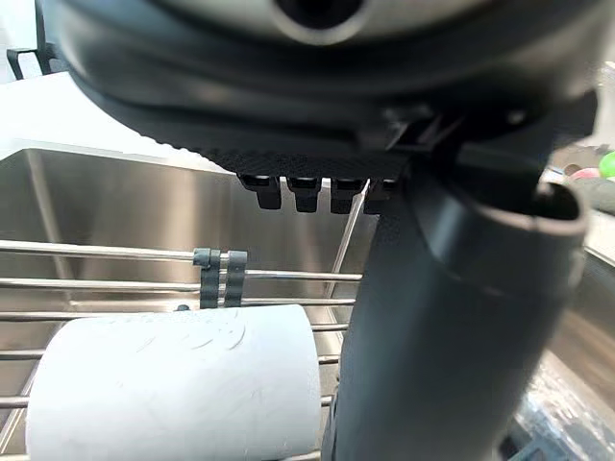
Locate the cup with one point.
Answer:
[173, 384]

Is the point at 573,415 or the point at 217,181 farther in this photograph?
the point at 217,181

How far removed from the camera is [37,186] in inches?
11.74

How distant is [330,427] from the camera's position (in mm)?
90

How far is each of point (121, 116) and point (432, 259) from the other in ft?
0.200

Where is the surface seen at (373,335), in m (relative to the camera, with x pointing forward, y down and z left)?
(0.062, 0.020, -0.012)

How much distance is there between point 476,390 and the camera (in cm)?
5.3

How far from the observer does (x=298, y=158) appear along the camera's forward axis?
0.063 metres

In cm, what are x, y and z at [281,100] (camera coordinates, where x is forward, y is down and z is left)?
(4.8, -2.4, 0.6)

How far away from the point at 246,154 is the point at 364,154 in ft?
0.084

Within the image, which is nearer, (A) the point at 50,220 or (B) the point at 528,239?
(B) the point at 528,239

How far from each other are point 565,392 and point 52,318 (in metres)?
0.363

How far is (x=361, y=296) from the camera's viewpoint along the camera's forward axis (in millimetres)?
68

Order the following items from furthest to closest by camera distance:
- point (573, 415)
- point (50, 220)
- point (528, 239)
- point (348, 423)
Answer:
point (50, 220), point (573, 415), point (348, 423), point (528, 239)

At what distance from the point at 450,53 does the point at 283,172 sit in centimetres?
4.4

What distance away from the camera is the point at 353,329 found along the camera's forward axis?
0.070 m

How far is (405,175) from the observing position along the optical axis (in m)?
0.059

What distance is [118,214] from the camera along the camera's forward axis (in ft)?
1.083
